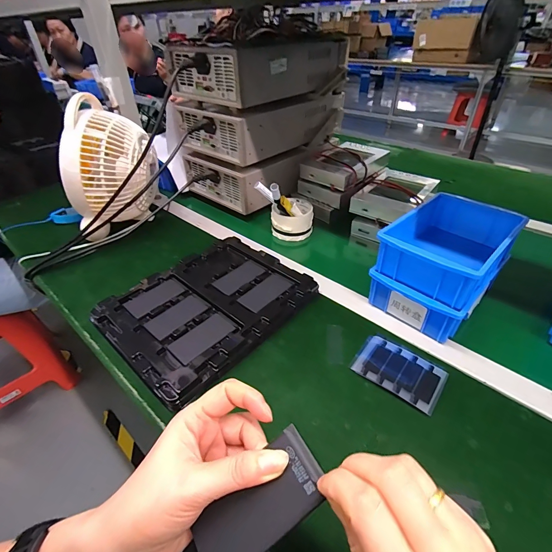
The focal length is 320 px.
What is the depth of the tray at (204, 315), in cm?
48.8
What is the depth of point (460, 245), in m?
0.44
